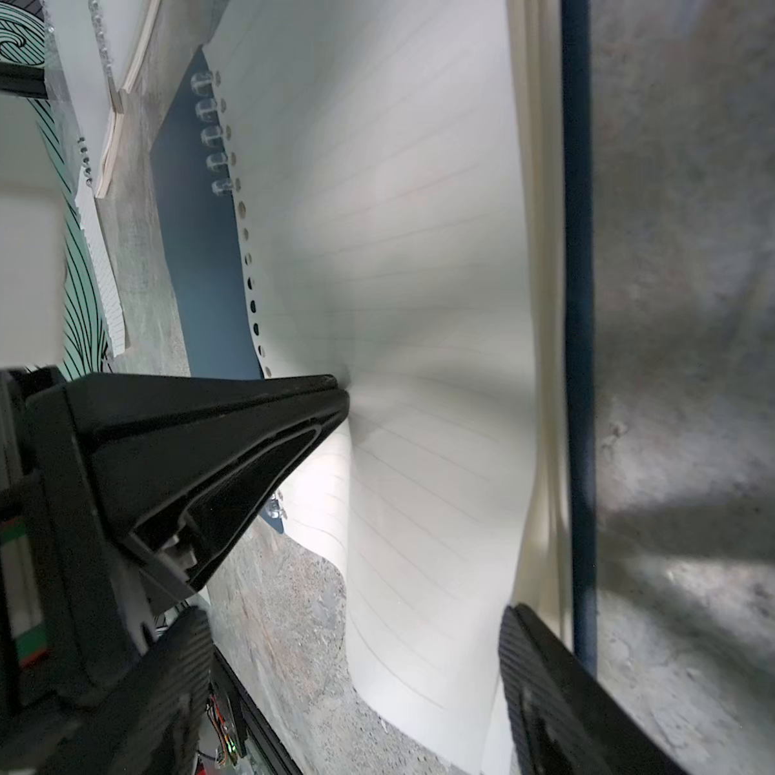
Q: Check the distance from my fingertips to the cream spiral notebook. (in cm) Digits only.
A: 11.9
